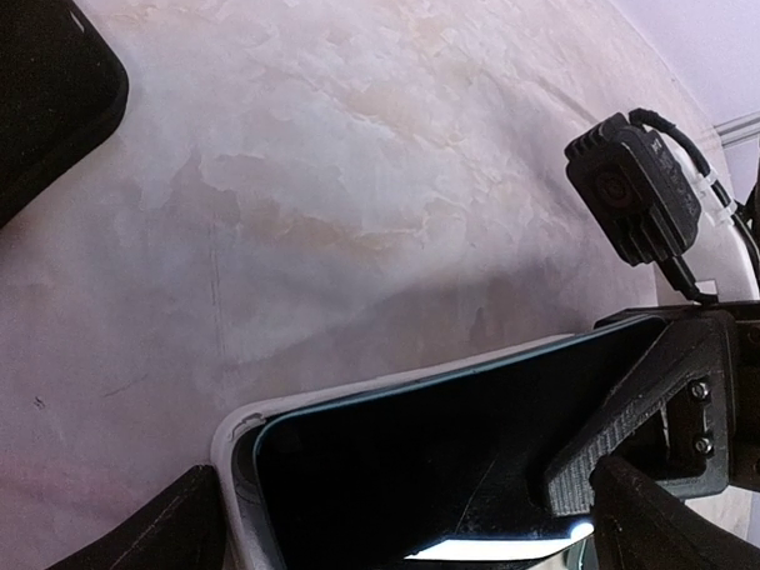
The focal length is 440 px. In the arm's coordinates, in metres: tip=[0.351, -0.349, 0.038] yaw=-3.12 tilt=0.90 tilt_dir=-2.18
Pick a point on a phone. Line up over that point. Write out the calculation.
Phone: pixel (63, 79)
Going straight down, the gripper lands at: (383, 484)
Error right in the image ≈ -0.092 m
Error up in the image ≈ 0.099 m
Image right, in the arm's axes = (cos(yaw), sin(yaw)) = (cos(-3.12), sin(-3.12)) = (-1.000, -0.022)
Image up, in the arm's axes = (-sin(yaw), cos(yaw)) = (0.022, -1.000)
Move = error right × image right + error up × image up = -0.092 × (-1.000, -0.022) + 0.099 × (0.022, -1.000) = (0.094, -0.097) m
Goal = tip + move = (0.351, -0.349) + (0.094, -0.097) = (0.445, -0.446) m
Length of the move = √(0.094² + (-0.097)²) = 0.135 m
Lined up to begin with (within 0.02 m)? 0.135 ≥ 0.02, so no
